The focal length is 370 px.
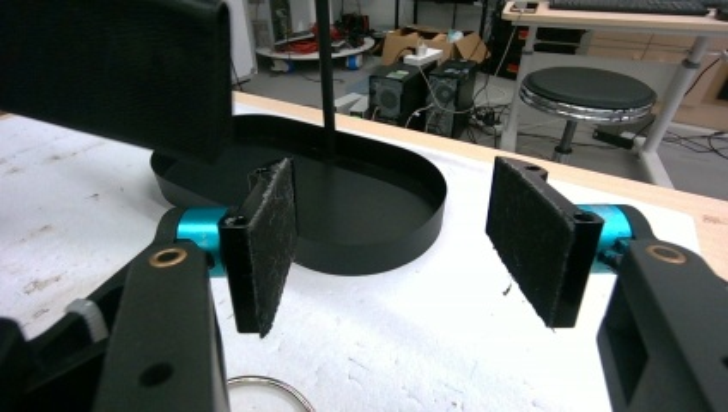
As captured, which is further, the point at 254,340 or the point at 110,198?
the point at 110,198

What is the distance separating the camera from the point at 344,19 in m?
3.219

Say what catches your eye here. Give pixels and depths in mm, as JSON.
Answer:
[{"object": "tray", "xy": [378, 246], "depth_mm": 252}]

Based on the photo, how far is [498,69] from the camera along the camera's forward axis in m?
2.555

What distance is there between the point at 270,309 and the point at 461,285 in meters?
0.192

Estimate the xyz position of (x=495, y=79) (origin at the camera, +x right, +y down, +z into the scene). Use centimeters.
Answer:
(91.9, -88.2, 257.8)

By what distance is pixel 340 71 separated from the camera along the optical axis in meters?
2.857

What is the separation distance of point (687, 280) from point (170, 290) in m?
0.089

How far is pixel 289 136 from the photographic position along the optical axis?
1.402ft

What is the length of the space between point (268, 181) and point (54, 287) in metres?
0.263

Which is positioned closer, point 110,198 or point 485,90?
point 110,198

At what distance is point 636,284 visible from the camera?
66 mm

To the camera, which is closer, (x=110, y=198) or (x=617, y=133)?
(x=110, y=198)

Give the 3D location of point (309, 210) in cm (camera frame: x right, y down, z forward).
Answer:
(-4.7, 0.3, 33.2)

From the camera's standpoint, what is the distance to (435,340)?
0.223 metres

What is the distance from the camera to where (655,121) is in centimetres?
152.3

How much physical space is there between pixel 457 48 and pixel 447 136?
0.893 m

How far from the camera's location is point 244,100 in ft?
1.888
